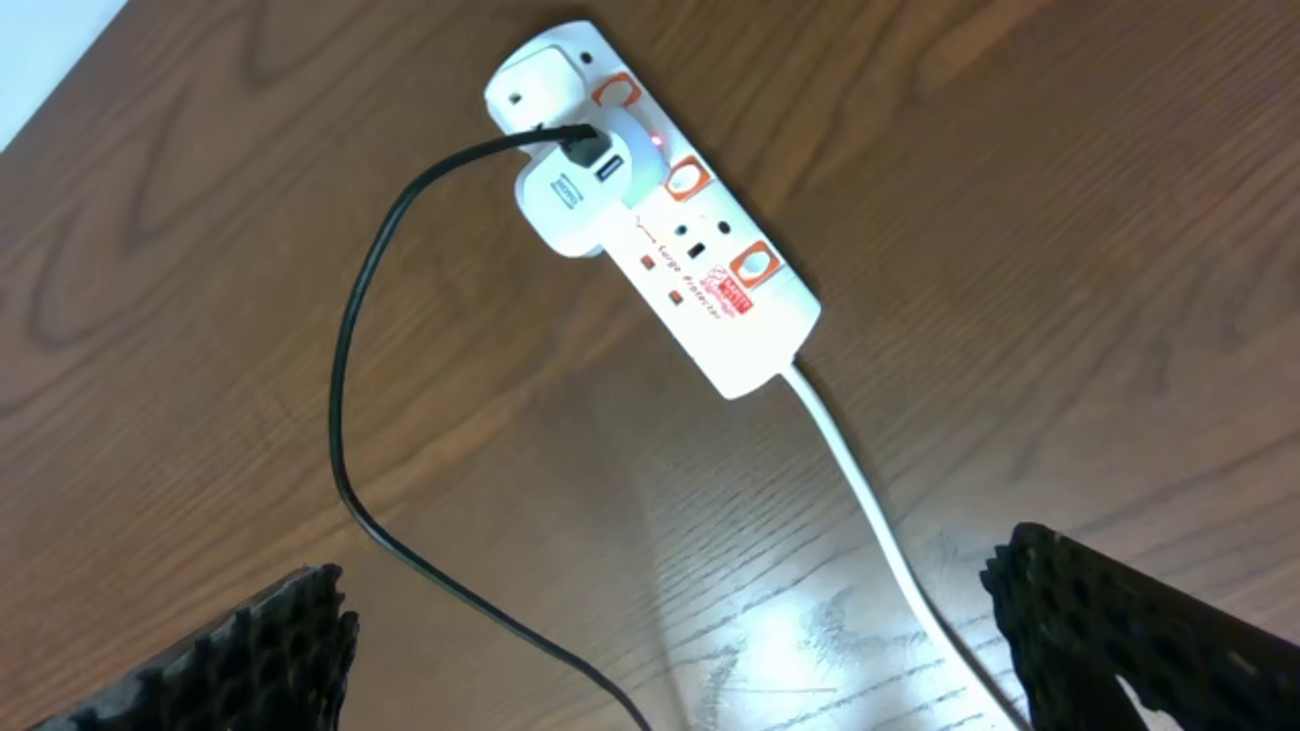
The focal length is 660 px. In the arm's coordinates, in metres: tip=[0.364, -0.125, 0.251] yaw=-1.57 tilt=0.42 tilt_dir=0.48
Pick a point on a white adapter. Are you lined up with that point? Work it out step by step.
White adapter: pixel (569, 200)
Where the gripper would land: (745, 399)
Gap right in the picture ≈ -0.078 m
Gap up in the picture ≈ 0.096 m
Picture right, in the arm's axes = (cos(yaw), sin(yaw)) = (cos(-1.57), sin(-1.57)) = (0.001, -1.000)
Picture up, in the arm's axes = (-sin(yaw), cos(yaw)) = (1.000, 0.001)
Move = gap right * picture right + gap up * picture up = -0.078 * (0.001, -1.000) + 0.096 * (1.000, 0.001) = (0.096, 0.078) m
New position = tip + move = (0.364, -0.125) + (0.096, 0.078) = (0.460, -0.047) m
Length of the move = sqrt(0.096^2 + 0.078^2) = 0.124 m
Lined up (within 0.02 m)? 0.124 >= 0.02, so no
